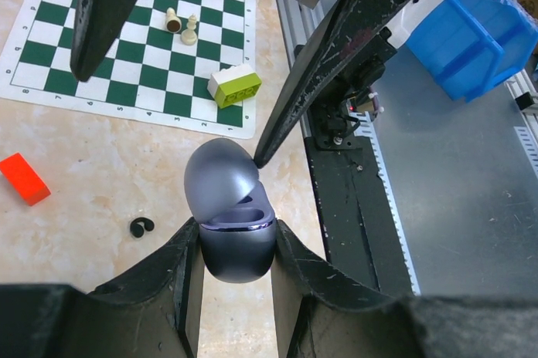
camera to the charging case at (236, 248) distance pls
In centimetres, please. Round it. Roughly 11 centimetres from the viewpoint.
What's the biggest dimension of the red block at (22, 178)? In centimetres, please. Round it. About 6 centimetres.
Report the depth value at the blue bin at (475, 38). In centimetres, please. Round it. Somewhere near 55 centimetres.
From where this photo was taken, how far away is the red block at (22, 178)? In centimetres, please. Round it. I'd say 34 centimetres.
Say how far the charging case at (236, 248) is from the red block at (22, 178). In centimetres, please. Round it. About 33 centimetres, straight-line.
